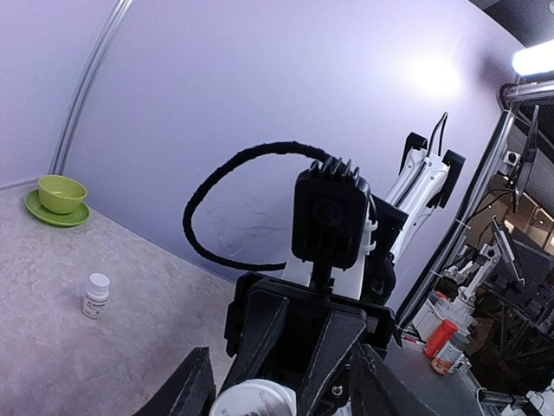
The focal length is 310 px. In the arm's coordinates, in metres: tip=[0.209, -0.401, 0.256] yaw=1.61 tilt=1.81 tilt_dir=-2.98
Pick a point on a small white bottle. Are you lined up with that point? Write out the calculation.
Small white bottle: at (97, 292)
Spot straight below the gripper: below the image
Offset right in the image: about -0.172 m
Offset up in the image: about 0.232 m
Image right, in the arm's axes = (cos(yaw), sin(yaw)) = (cos(1.61), sin(1.61)) = (-0.039, 0.999)
Image up, in the arm's axes = (-sin(yaw), cos(yaw)) = (-0.999, -0.039)
Move = offset right * image right + offset up * image up = -0.172 * (-0.039, 0.999) + 0.232 * (-0.999, -0.039) = (-0.225, -0.181) m
New position = tip + move = (0.209, -0.401) + (-0.225, -0.181) = (-0.016, -0.582) m
Distance to move = sqrt((-0.225)^2 + (-0.181)^2) = 0.289 m
Lined up (within 0.02 m)? 0.289 >= 0.02, so no
